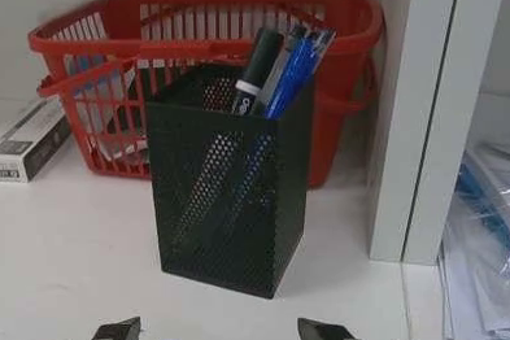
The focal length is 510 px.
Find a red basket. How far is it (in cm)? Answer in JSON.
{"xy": [122, 46], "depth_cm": 33.0}
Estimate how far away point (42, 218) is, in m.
0.373
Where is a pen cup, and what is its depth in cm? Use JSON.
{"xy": [230, 174], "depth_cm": 25.6}
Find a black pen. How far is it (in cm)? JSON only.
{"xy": [270, 39], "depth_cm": 27.5}
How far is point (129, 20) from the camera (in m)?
0.484
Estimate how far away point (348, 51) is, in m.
0.305
